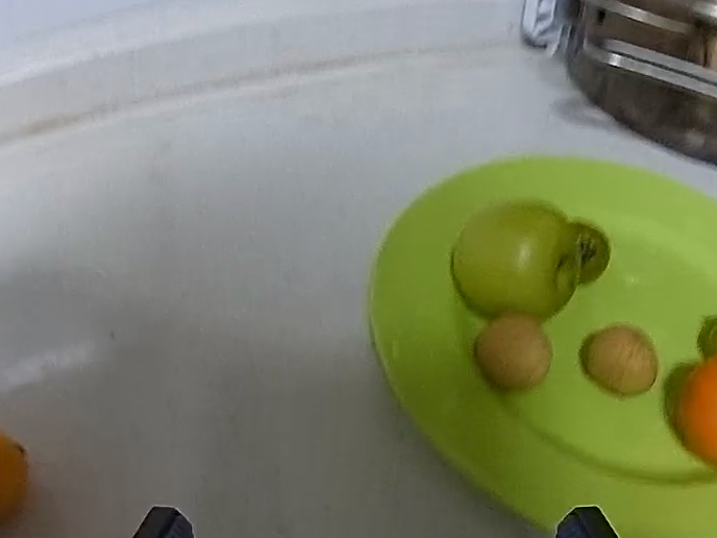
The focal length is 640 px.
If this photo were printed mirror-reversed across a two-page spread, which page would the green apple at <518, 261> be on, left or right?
left
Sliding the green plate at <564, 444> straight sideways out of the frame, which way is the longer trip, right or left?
left
